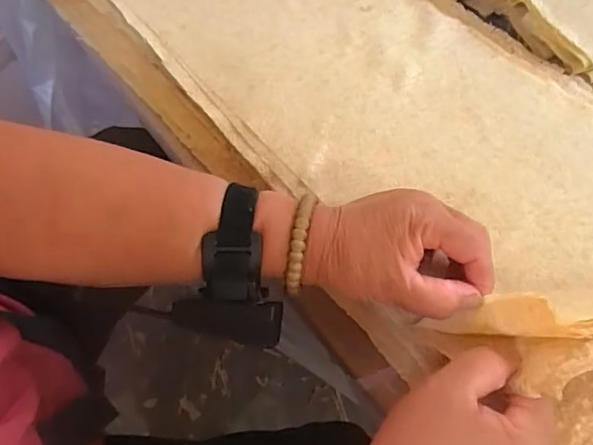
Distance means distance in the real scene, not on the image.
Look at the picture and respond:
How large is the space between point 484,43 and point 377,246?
306mm

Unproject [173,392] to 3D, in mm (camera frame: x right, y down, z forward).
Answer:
(-200, 276, 881)

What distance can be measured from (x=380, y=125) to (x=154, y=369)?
2.113 ft

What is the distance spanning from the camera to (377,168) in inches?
16.52

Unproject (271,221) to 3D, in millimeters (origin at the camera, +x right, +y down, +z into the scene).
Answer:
(-15, -2, 324)

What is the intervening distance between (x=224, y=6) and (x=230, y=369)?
0.600 meters

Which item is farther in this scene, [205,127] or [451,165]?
[205,127]

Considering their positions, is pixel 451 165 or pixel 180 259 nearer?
pixel 180 259

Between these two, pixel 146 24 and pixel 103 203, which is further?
pixel 146 24

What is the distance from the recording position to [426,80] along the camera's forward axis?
1.531 feet

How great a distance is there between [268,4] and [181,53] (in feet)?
0.364

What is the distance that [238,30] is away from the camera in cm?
49.7

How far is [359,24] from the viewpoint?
1.648 ft

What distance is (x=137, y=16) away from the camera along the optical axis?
0.495 metres

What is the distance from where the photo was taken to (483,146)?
0.427 metres

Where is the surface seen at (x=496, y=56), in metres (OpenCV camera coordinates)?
(0.200, -0.166, 0.486)

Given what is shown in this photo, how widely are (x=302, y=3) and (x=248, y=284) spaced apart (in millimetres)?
326

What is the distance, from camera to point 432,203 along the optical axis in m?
0.328

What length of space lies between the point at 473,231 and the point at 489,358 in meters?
0.079

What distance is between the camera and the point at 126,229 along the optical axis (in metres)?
0.306

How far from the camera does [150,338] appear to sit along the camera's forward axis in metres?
0.921

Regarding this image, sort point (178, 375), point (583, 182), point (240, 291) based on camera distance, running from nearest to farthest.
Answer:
1. point (240, 291)
2. point (583, 182)
3. point (178, 375)

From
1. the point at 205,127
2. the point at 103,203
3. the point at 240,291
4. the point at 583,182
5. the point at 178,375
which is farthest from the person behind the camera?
the point at 178,375
